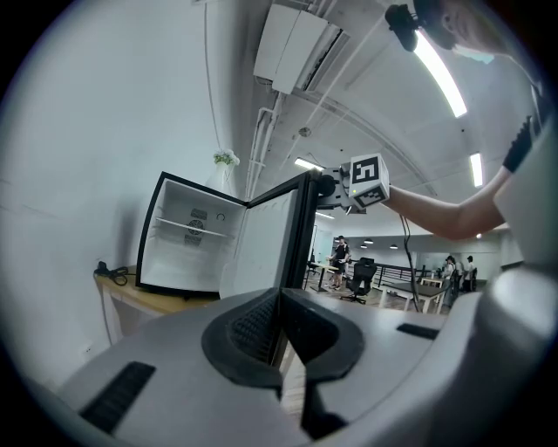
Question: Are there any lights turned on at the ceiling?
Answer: Yes, several long ceiling lights are on.

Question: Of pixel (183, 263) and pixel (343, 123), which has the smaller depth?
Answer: Pixel (183, 263)

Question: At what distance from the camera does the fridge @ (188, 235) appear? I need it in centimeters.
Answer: 55cm

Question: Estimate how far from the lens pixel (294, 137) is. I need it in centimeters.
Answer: 299cm

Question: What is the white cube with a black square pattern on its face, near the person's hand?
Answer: A fiducial marker cube

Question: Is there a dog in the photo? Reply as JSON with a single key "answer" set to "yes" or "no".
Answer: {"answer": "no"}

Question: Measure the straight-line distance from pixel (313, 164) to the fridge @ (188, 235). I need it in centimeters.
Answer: 283cm

